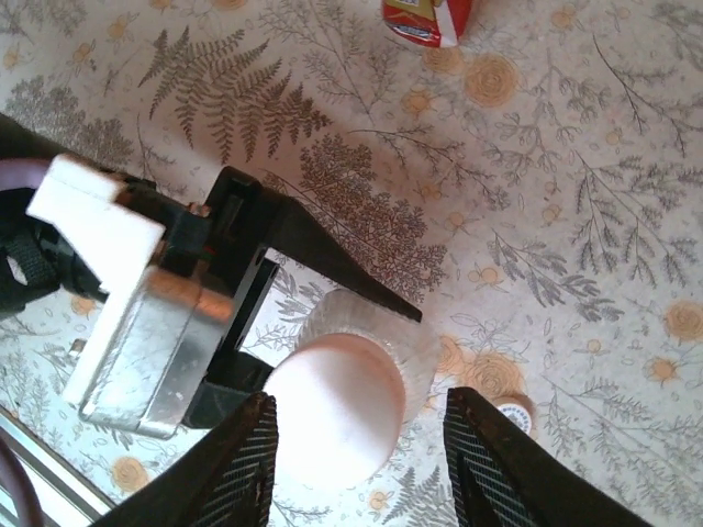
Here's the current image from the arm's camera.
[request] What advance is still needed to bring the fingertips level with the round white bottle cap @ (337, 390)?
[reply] The round white bottle cap @ (337, 390) lies ahead of the gripper tips, along the gripper axis, by 1.7 cm.
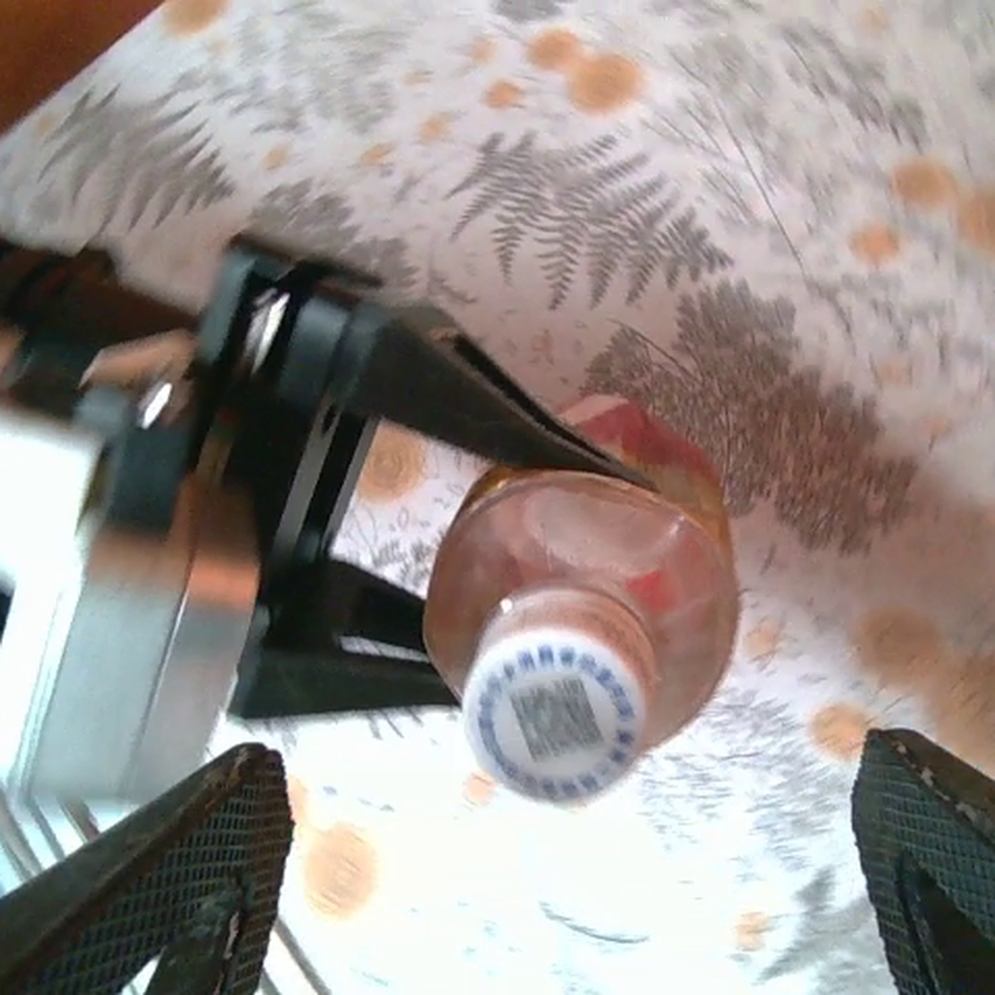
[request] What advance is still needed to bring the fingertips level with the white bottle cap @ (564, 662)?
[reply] The white bottle cap @ (564, 662) lies ahead of the gripper tips, along the gripper axis, by 2.4 cm.
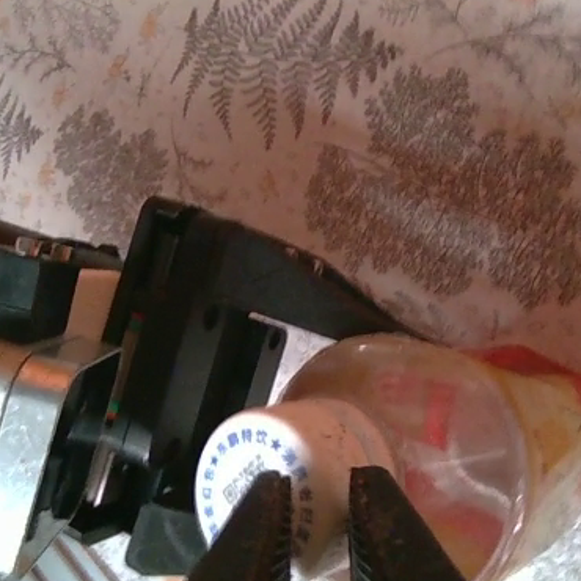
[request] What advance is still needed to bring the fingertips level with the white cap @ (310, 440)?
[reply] The white cap @ (310, 440) lies ahead of the gripper tips, along the gripper axis, by 0.5 cm.
